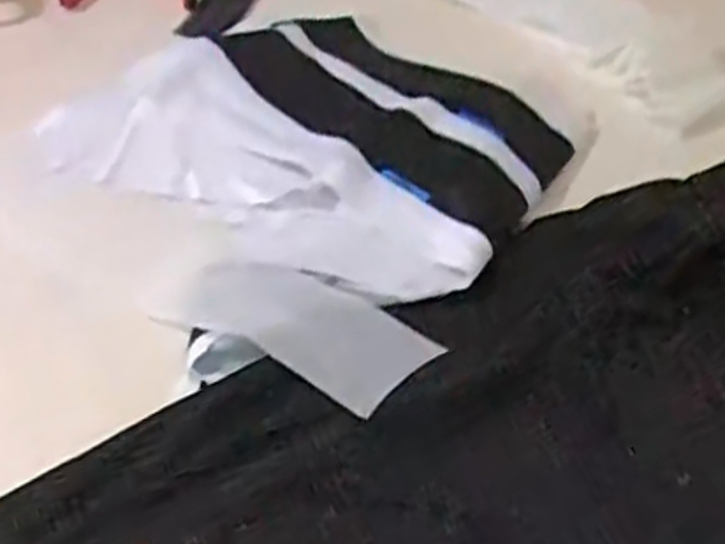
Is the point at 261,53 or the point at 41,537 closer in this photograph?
the point at 41,537

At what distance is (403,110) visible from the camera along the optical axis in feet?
1.983

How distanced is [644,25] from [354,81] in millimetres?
194

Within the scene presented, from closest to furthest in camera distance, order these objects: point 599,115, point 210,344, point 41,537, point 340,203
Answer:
point 41,537 → point 210,344 → point 340,203 → point 599,115

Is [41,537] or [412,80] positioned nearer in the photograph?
[41,537]

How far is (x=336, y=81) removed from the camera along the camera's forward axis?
62.7 centimetres

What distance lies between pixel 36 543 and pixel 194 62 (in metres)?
0.343

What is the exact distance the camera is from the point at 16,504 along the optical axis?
17.13 inches

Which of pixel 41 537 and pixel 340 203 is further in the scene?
pixel 340 203

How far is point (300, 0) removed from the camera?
74.5 centimetres

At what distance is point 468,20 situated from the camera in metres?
0.692

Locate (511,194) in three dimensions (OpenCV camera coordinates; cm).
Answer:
(8.5, -4.4, 56.7)

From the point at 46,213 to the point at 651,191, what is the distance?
0.366 metres

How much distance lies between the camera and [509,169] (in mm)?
574

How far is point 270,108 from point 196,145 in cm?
5.3

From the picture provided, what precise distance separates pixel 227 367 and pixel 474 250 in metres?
0.146

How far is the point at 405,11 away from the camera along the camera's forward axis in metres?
0.715

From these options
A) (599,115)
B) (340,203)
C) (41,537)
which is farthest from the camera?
(599,115)

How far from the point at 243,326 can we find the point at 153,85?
0.765ft

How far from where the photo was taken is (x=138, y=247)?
1.900 feet

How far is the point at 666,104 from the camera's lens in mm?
629

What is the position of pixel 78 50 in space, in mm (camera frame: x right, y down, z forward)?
(-213, -166, 725)

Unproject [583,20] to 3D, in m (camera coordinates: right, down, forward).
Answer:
(0.147, -0.168, 0.666)
